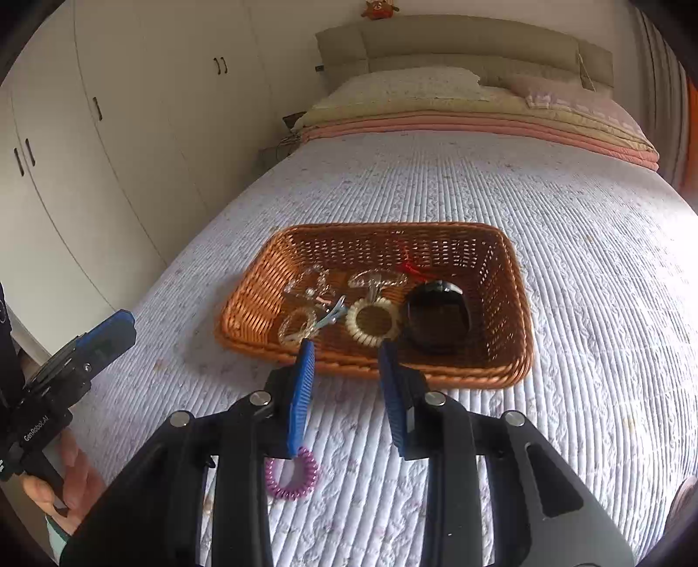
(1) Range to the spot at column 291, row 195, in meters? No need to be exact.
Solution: The camera is 0.59 meters from the spot at column 291, row 195.
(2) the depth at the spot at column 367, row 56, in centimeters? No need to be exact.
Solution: Its depth is about 113 centimeters.
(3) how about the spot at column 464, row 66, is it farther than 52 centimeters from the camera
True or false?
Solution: true
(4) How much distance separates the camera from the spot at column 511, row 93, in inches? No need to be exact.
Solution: It's roughly 29 inches from the lens.
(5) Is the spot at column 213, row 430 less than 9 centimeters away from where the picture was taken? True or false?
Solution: true
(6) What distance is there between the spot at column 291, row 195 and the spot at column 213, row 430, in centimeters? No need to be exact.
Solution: The distance is about 59 centimeters.
